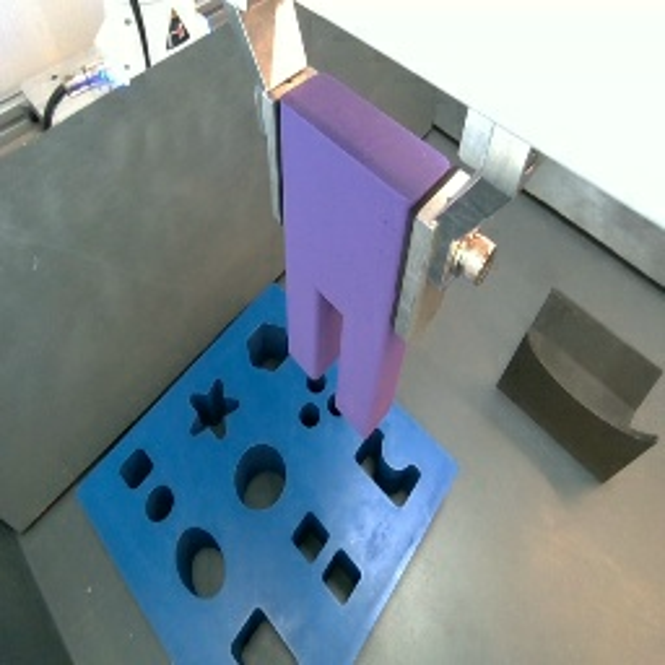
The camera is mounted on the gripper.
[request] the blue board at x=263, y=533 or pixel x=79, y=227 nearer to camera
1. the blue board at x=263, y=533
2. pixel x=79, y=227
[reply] 1. the blue board at x=263, y=533
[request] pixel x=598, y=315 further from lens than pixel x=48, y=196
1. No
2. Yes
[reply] 2. Yes
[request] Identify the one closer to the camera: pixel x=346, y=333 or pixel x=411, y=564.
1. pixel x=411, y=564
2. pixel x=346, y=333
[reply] 2. pixel x=346, y=333
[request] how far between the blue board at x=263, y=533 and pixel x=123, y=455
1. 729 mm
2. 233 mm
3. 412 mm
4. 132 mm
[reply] 4. 132 mm
